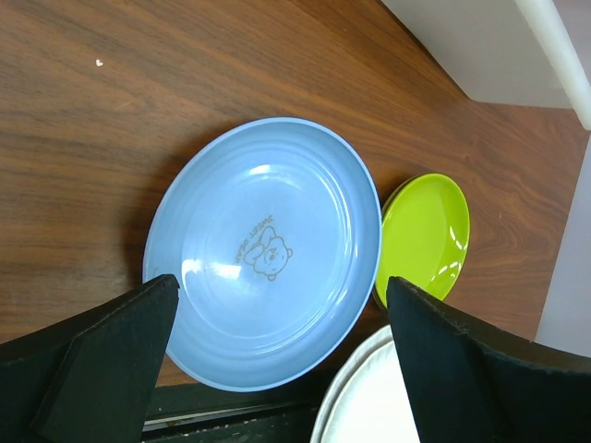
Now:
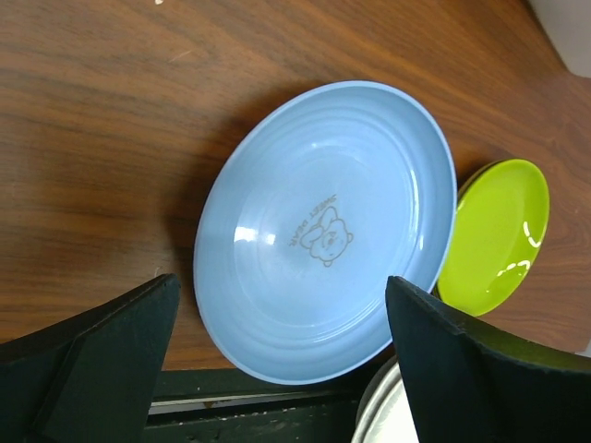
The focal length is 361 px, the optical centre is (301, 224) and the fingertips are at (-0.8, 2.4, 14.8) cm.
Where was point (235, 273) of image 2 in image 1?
[184, 292]
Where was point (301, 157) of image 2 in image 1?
[236, 184]
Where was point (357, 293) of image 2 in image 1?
[303, 302]
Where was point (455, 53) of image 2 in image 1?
[366, 89]
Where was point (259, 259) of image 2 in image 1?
[207, 278]
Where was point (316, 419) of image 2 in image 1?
[278, 429]
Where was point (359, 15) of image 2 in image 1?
[277, 64]
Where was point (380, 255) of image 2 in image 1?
[320, 266]
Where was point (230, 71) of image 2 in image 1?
[166, 116]
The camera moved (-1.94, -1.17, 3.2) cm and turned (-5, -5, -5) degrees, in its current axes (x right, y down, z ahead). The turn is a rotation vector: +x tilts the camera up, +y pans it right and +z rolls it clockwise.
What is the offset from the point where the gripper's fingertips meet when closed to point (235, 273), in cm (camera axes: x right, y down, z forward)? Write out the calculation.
Same point in image 1: (184, 292)
Lens distortion: small
Without the rotation = (184, 292) rotated by (5, 5, 5) degrees = (215, 250)
Disparity in y = 250 - 273 = -23 px
Pixels from centre = 250 - 224 = 26 px
Depth = (focal length · move down - pixels from centre · move ahead) / disparity = (361 · (-1.17) - 26 · 3.2) / (-23) = (-422.37 - 83.2) / (-23) = -505.57 / (-23) = 22.0 cm
Right of the camera = (x - centre x) · depth / focal length = (235 - 301) · 22.0 / 361 = -4.0 cm
Down from the camera = (y - centre y) · depth / focal length = (273 - 224) · 22.0 / 361 = 3.0 cm
From the fingertips = (right, down, depth) - fingertips = (-4.0, 3.0, 22.0) - (-0.8, 2.4, 14.8) = (-3.2, 0.6, 7.2) cm
Between the fingers? no
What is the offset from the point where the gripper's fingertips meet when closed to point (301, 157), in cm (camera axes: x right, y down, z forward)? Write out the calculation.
Same point in image 1: (236, 184)
Lens distortion: small
Without the rotation = (236, 184) rotated by (5, 5, 5) degrees = (272, 148)
Disparity in x = 272 - 301 = -29 px
Pixels from centre = 272 - 301 = -29 px
Depth = (focal length · move right - pixels from centre · move ahead) / disparity = (361 · (-1.94) - (-29) · 3.2) / (-29) = (-700.34 - (-92.8)) / (-29) = -607.54 / (-29) = 20.9 cm
Right of the camera = (x - centre x) · depth / focal length = (301 - 301) · 20.9 / 361 = 0.0 cm
Down from the camera = (y - centre y) · depth / focal length = (157 - 224) · 20.9 / 361 = -3.9 cm
From the fingertips = (right, down, depth) - fingertips = (0.0, -3.9, 20.9) - (-0.8, 2.4, 14.8) = (0.8, -6.3, 6.1) cm
Between the fingers? no
